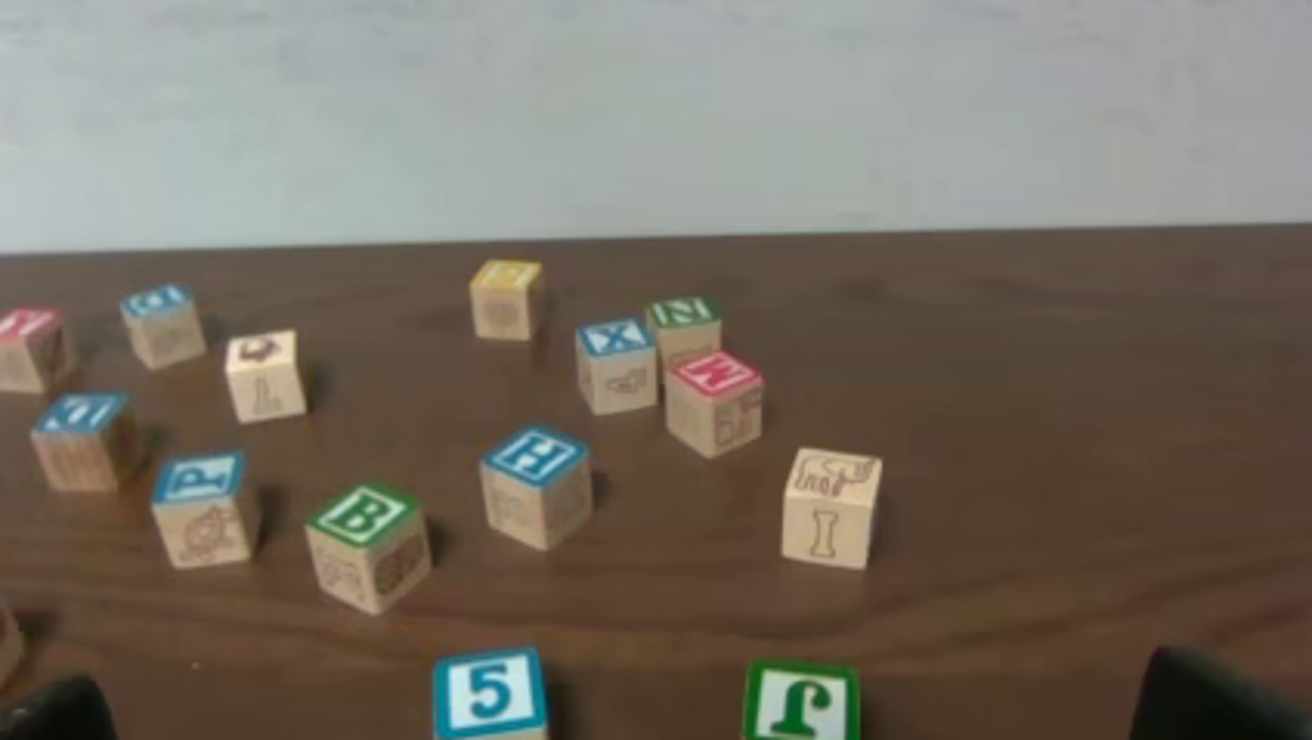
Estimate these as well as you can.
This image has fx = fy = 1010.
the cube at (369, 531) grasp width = 2in
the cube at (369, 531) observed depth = 13in
